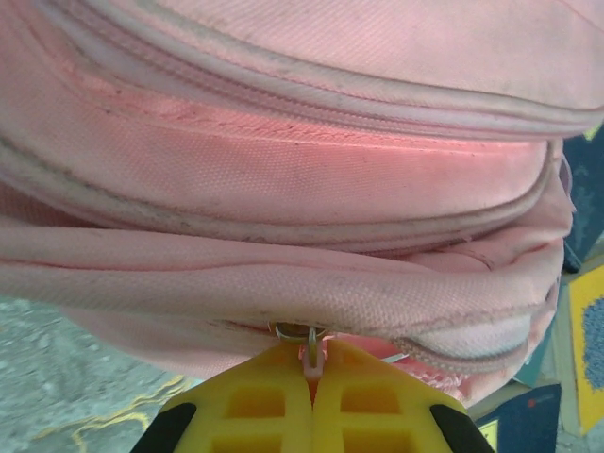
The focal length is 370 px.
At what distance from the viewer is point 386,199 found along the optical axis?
0.285ft

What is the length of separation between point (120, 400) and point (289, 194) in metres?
0.14

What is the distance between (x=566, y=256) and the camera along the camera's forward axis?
1.046 feet

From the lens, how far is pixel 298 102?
2.80 inches

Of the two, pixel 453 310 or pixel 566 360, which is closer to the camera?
pixel 453 310

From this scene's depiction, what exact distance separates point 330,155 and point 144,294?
0.153 ft

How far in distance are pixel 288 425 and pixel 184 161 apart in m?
0.05

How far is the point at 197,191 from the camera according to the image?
2.79 inches

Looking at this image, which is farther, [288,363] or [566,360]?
[566,360]

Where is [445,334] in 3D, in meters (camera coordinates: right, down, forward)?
(0.029, 0.023, 0.077)

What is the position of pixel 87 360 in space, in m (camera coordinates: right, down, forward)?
(-0.093, 0.056, 0.155)

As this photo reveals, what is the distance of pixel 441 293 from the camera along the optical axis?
0.243ft

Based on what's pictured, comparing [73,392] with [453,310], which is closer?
[453,310]

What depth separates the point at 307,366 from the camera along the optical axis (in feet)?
0.25

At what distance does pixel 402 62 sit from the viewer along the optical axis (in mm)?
76

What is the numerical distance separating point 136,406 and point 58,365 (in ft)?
0.12

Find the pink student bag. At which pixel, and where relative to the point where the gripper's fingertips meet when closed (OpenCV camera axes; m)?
(302, 170), offset (-0.002, -0.047, -0.014)

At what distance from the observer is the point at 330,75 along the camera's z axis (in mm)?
70
